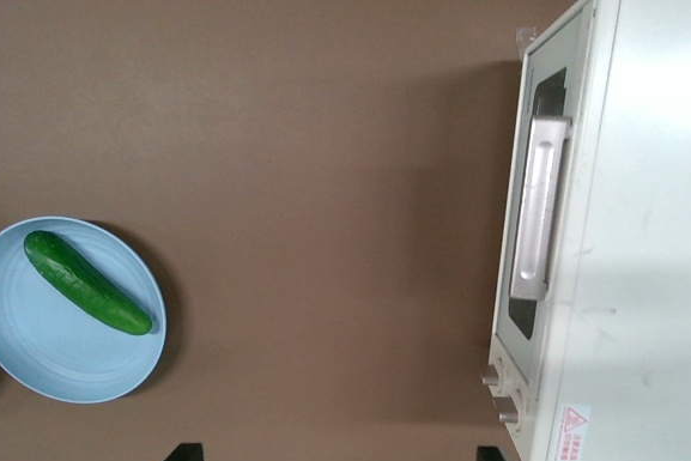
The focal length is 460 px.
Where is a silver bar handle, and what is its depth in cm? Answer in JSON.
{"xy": [549, 131], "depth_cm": 32.1}
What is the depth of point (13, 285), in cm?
54.4
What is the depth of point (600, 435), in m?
0.359
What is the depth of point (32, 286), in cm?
54.5
